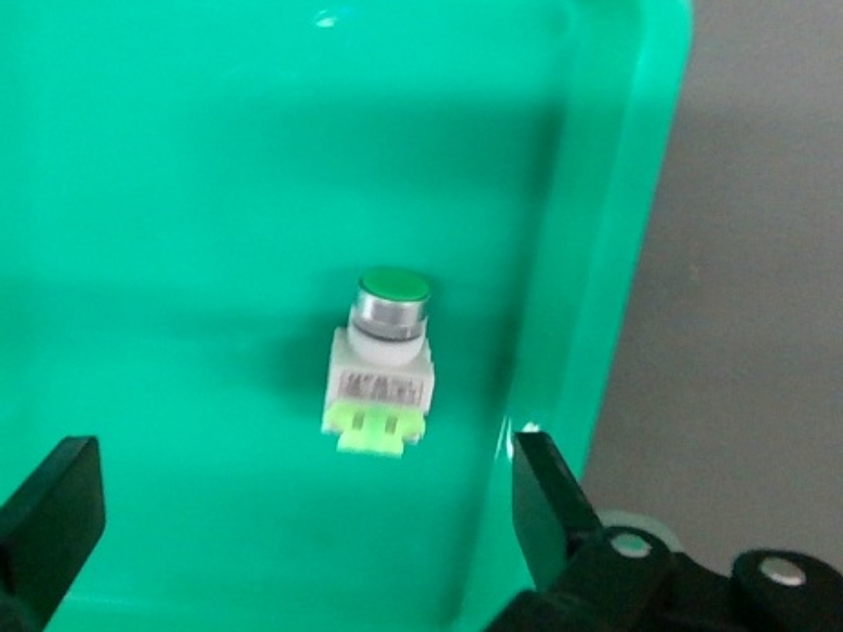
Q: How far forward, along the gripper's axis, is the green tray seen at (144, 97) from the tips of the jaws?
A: 9.0 centimetres
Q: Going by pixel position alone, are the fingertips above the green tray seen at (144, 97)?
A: no
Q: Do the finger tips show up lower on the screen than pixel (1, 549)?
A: no
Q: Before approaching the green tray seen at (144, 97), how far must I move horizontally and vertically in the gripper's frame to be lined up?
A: 6.3 centimetres to the left / 9.6 centimetres up
